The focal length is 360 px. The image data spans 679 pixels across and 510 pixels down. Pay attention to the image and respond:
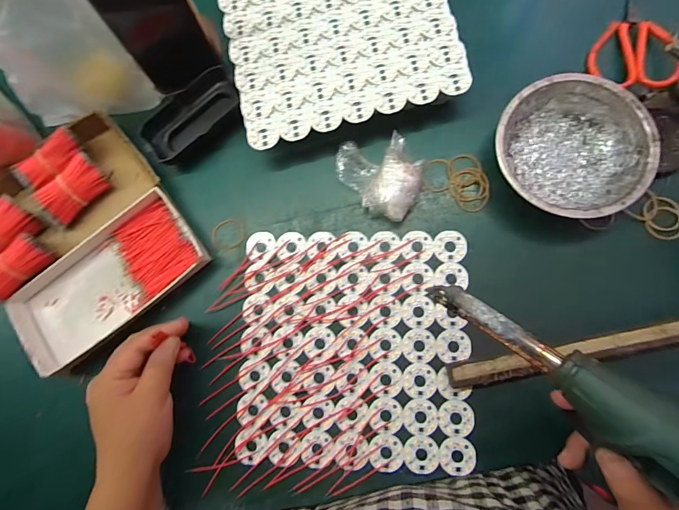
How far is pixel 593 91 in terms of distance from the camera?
0.32 m

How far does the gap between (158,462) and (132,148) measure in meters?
0.29

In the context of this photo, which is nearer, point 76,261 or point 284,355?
point 284,355

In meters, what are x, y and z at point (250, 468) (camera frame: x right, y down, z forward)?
(-0.080, 0.192, 0.332)

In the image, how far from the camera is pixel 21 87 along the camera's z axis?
34.3 centimetres

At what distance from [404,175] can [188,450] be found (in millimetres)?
324

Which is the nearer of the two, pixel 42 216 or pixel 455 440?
pixel 455 440

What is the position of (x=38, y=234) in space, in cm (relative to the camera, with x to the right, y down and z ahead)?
(-31.5, -2.2, 38.8)

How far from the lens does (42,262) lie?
0.37 m

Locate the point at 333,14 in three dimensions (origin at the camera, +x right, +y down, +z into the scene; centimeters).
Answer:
(-0.5, -23.6, 35.5)

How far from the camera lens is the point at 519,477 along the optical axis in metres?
0.31

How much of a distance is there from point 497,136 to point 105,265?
1.319ft

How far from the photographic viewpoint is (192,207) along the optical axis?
38.6cm

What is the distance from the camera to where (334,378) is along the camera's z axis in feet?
1.11

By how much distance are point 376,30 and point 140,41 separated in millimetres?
306

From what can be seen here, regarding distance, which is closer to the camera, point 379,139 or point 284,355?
point 284,355

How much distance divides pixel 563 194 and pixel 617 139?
0.07 m

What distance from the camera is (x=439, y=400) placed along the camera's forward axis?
0.33 meters

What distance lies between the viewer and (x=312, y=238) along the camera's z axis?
1.185 ft

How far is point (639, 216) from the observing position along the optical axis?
327 millimetres

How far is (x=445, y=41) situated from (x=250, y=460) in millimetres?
427
